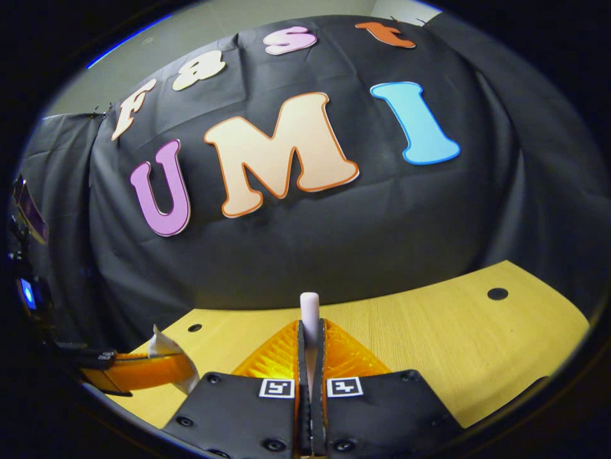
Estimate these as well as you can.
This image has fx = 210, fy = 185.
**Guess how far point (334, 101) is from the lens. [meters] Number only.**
0.439

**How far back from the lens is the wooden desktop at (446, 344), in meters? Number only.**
0.226

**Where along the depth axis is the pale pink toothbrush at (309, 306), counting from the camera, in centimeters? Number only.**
12.6

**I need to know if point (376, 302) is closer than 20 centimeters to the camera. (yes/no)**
no

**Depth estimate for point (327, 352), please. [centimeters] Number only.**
9.0

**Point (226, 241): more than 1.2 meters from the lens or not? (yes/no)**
no

